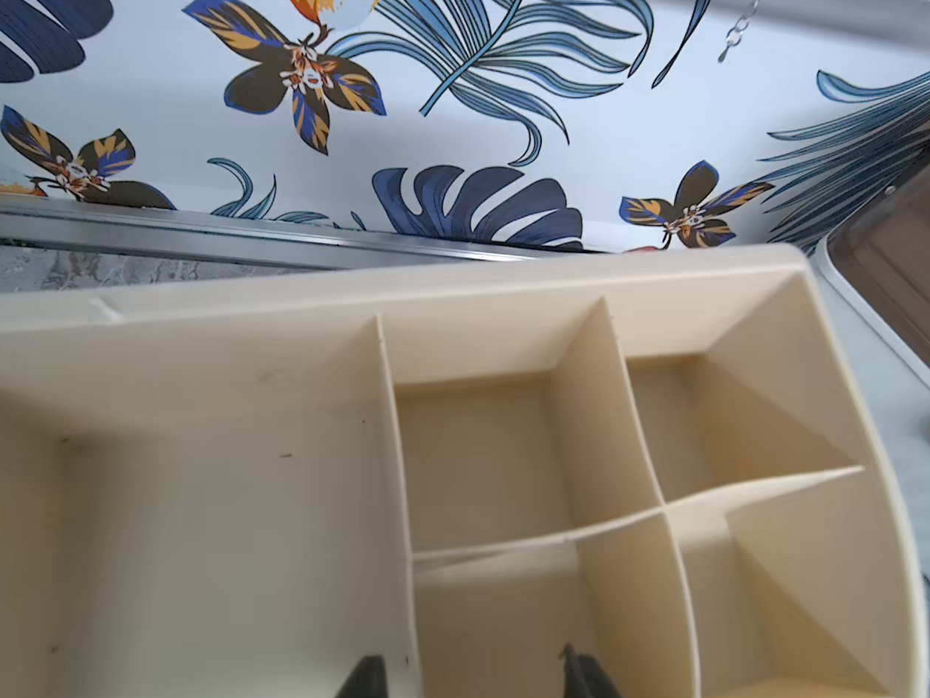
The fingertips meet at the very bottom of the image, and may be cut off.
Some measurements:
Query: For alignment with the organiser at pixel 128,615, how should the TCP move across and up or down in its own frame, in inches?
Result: left: 3.8 inches; down: 0.9 inches
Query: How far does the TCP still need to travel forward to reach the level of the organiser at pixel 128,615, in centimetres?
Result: approximately 3.5 centimetres
